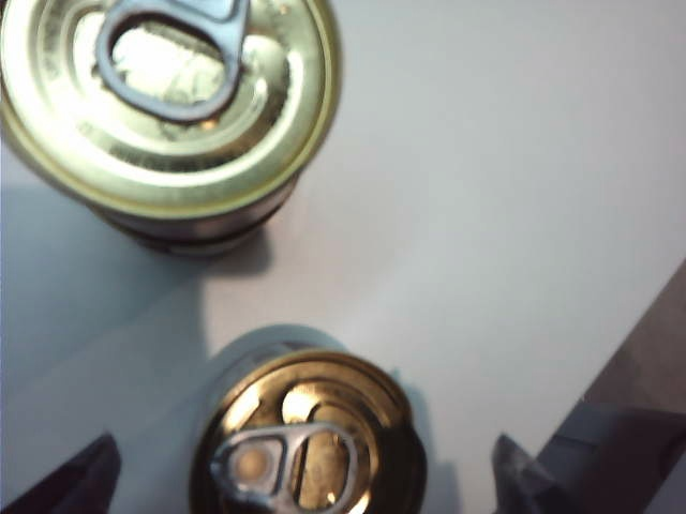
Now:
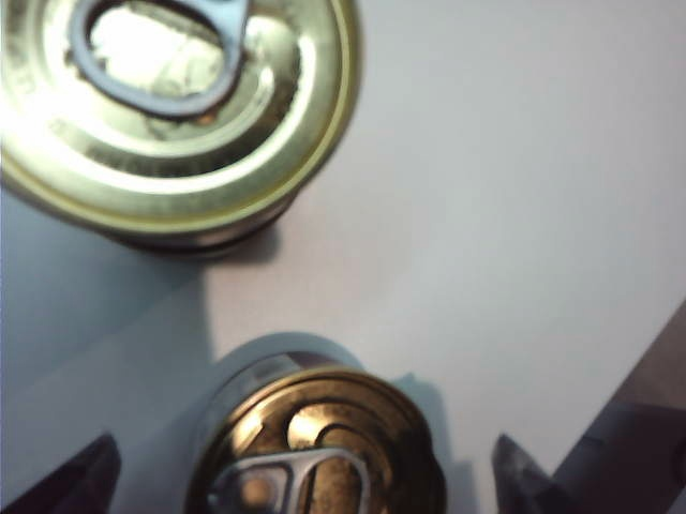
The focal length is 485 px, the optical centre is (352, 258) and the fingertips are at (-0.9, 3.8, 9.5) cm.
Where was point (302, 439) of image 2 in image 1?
[295, 415]
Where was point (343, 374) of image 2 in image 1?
[333, 355]
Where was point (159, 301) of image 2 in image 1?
[163, 296]
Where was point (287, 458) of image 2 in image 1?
[282, 431]
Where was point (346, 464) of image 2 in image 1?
[335, 437]
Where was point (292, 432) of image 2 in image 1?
[286, 408]
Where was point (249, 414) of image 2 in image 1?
[247, 392]
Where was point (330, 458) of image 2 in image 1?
[321, 432]
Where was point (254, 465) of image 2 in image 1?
[253, 437]
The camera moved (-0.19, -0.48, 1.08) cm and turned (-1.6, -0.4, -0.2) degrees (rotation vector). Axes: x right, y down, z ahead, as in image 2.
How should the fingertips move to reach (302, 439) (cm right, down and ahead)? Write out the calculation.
In image 1: (295, 415)
Lens distortion: small
Corrected for the turn = (295, 415) rotated by (1.6, 0.4, 0.2) degrees = (298, 400)
Disparity in y = 400 - 439 = -39 px
Pixels from centre = 400 - 258 = 142 px
Depth = (focal length * move down - pixels from centre * move ahead) / disparity = (485 * (-0.48) - 142 * 1.08) / (-39) = (-232.8 - 153.36) / (-39) = -386.16 / (-39) = 9.9 cm
Right of the camera = (x - centre x) * depth / focal length = (302 - 352) * 9.9 / 485 = -1.0 cm
Down from the camera = (y - centre y) * depth / focal length = (439 - 258) * 9.9 / 485 = 3.7 cm
From the fingertips = (right, down, depth) - fingertips = (-1.0, 3.7, 9.9) - (-0.9, 3.8, 9.5) = (-0.1, -0.1, 0.4) cm
If I closed now, would that point be between the fingertips? yes
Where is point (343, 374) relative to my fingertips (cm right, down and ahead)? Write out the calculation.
In image 1: (333, 355)
Lens distortion: small
Corrected for the turn = (333, 355) rotated by (1.6, 0.4, 0.2) degrees = (336, 341)
Disparity in y = 341 - 374 = -33 px
Pixels from centre = 341 - 258 = 83 px
Depth = (focal length * move down - pixels from centre * move ahead) / disparity = (485 * (-0.48) - 83 * 1.08) / (-33) = (-232.8 - 89.64) / (-33) = -322.44 / (-33) = 9.8 cm
Right of the camera = (x - centre x) * depth / focal length = (343 - 352) * 9.8 / 485 = -0.2 cm
Down from the camera = (y - centre y) * depth / focal length = (374 - 258) * 9.8 / 485 = 2.3 cm
From the fingertips = (right, down, depth) - fingertips = (-0.2, 2.3, 9.8) - (-0.9, 3.8, 9.5) = (0.7, -1.5, 0.3) cm
If I closed now, would that point be between the fingertips? maybe
